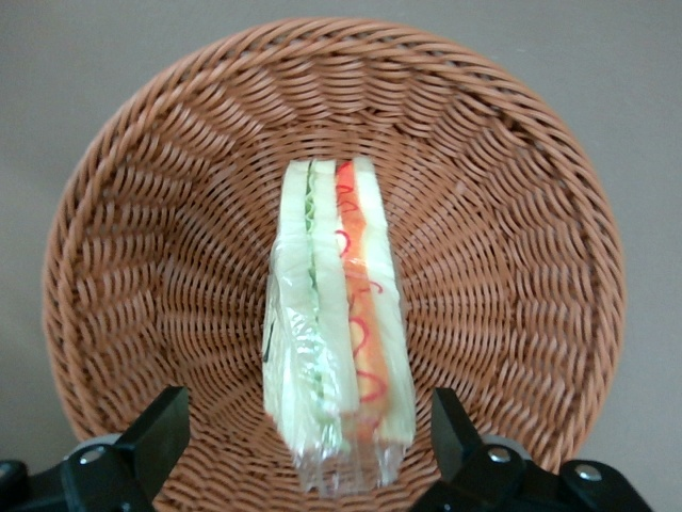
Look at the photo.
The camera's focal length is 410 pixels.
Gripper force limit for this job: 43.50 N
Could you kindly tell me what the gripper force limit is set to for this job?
43.50 N
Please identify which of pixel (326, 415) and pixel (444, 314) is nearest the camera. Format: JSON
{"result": "pixel (326, 415)"}
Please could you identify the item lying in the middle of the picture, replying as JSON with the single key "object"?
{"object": "wrapped sandwich"}
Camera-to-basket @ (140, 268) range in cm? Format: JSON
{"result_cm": 23.9}
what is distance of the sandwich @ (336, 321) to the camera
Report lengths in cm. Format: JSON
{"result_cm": 15.5}
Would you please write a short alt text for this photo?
A robot gripper reaches toward a plastic-wrapped sandwich in a round woven basket.
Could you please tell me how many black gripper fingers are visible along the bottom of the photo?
Two gripper fingers
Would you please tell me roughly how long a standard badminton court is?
A standard badminton court is 13.4 metres long.
